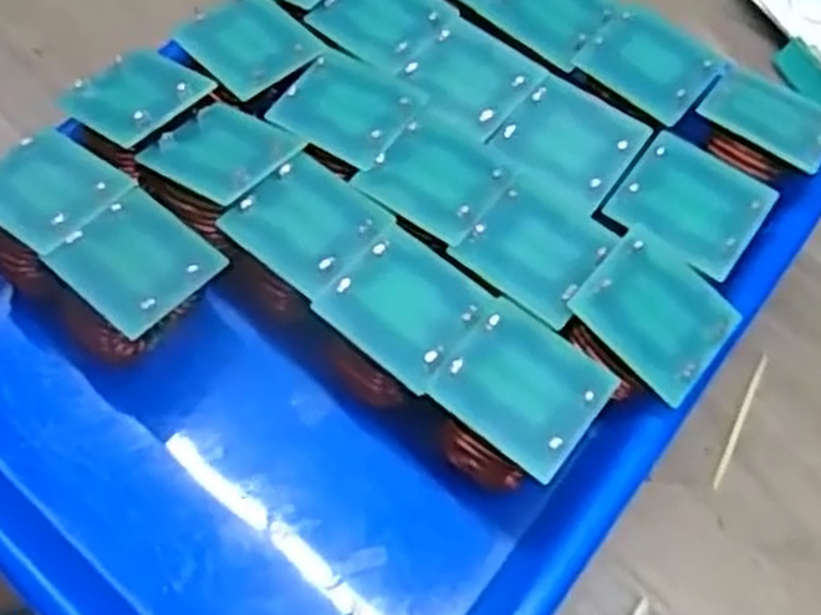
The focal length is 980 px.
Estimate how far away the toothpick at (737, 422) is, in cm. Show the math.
Edge pixels: (765, 354), (713, 491)
Physical span ≈ 5.3 cm
Span in pixels = √((765 - 713)² + (491 - 354)²) = 147 px
Depth = focal length · physical span / span in pixels = 980 · 5.3 / 147 = 35.3 cm
